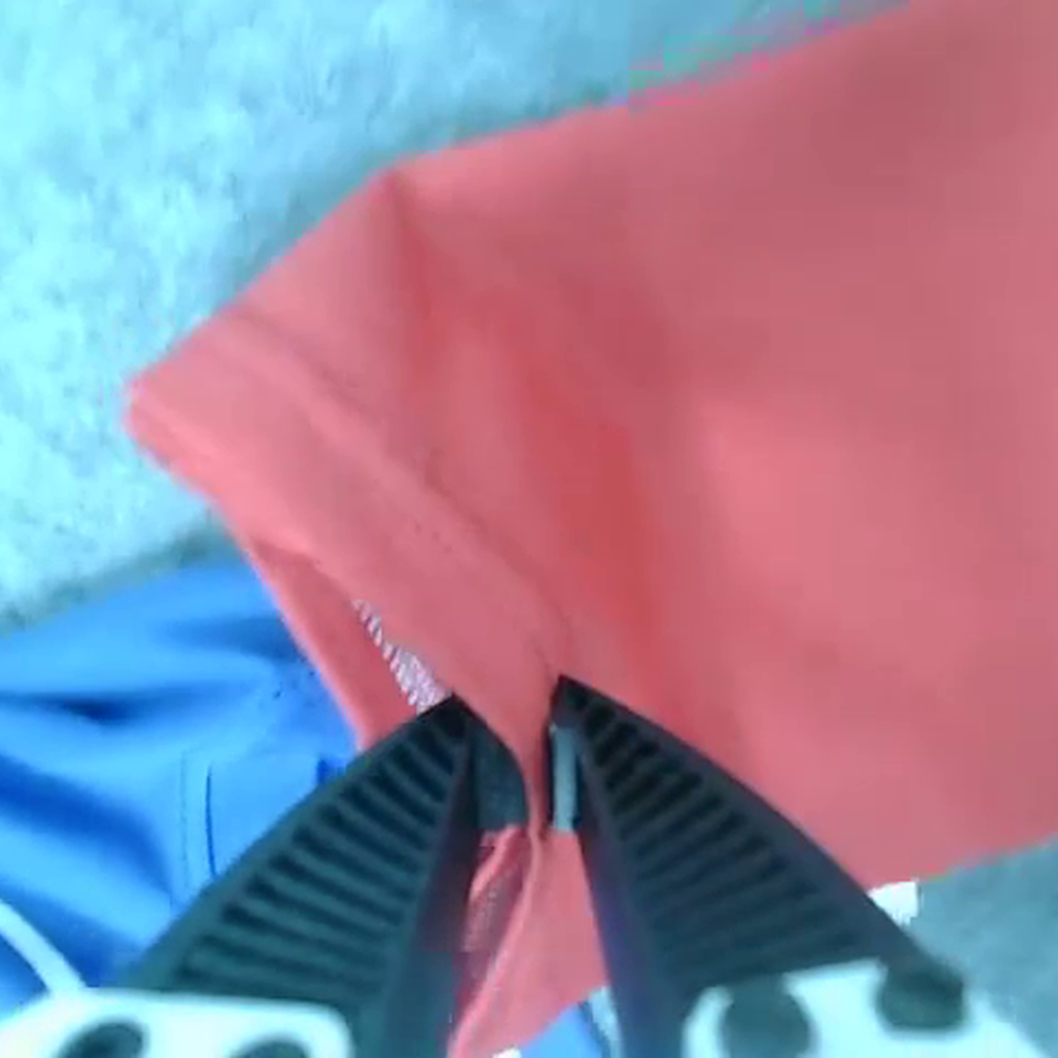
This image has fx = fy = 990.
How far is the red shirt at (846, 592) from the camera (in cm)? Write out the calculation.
Real span ≈ 13.7 cm
Edge pixels: (670, 93), (944, 868)
Span in pixels = √((944 − 670)² + (868 − 93)²) = 822 px
Distance = focal length × real span ÷ span in pixels = 990 × 13.7 ÷ 822 = 16.5 cm
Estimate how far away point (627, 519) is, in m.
0.162
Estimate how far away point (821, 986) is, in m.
0.078
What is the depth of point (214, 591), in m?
0.173
